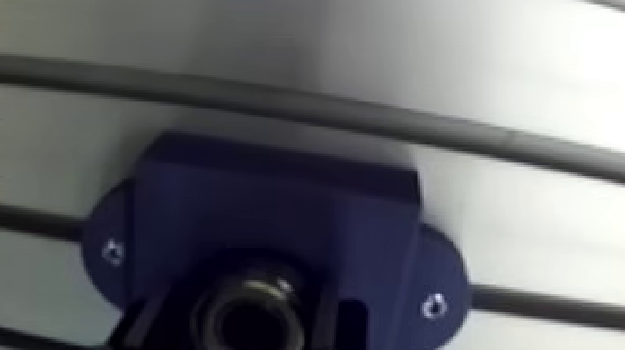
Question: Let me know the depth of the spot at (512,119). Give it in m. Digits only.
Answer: 0.186

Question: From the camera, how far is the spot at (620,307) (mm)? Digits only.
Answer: 211

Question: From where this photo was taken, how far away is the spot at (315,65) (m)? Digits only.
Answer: 0.186

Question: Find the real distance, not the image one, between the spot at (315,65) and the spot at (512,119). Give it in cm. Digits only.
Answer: 5.6

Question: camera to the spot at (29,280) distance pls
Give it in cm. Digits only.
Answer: 22.0

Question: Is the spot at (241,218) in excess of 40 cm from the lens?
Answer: No

